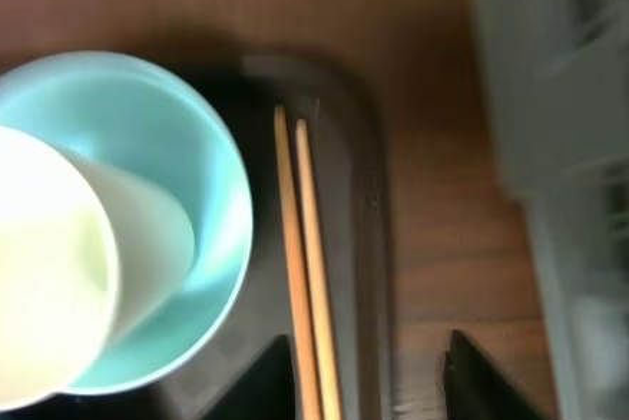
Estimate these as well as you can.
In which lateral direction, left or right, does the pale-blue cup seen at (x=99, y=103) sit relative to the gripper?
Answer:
Left.
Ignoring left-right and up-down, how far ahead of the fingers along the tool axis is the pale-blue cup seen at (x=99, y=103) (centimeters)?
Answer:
10.5 centimeters ahead.
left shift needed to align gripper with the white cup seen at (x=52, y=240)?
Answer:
Yes
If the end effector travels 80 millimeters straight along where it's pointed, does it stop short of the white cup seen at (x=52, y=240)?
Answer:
No
